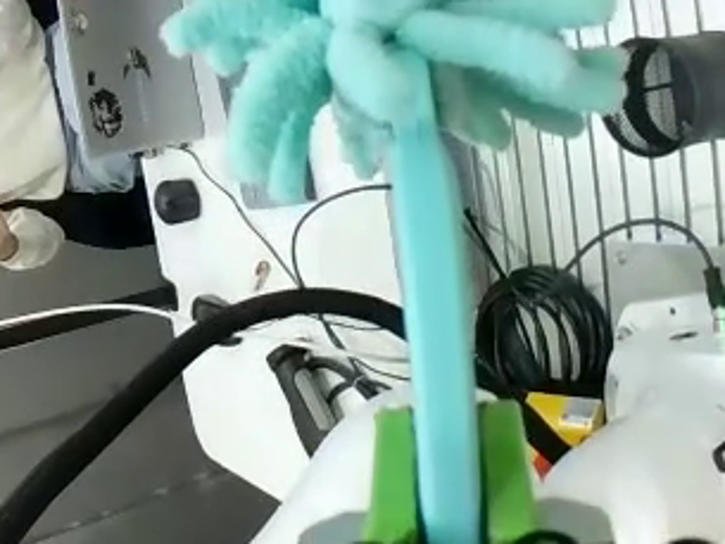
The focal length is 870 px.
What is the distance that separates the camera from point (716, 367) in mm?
528

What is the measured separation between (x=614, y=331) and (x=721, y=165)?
0.554 ft

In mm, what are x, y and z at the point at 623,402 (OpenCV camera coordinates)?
(182, 92, 580)

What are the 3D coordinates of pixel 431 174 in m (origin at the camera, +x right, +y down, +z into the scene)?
(0.010, -0.014, 0.123)

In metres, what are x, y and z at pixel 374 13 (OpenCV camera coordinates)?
(0.002, -0.034, 0.110)

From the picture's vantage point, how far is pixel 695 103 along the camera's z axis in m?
0.513

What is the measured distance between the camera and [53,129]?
4.845ft

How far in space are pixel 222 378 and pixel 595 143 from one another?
0.731 meters

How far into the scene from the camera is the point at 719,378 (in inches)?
20.47

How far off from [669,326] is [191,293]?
2.433 feet

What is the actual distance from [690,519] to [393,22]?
412 millimetres

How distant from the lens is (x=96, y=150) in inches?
33.66

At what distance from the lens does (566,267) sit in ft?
2.348

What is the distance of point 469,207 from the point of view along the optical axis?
2.611ft

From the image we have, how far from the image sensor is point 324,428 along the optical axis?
94.5 centimetres

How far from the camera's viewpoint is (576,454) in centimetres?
49.0

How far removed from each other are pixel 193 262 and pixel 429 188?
1.075 m
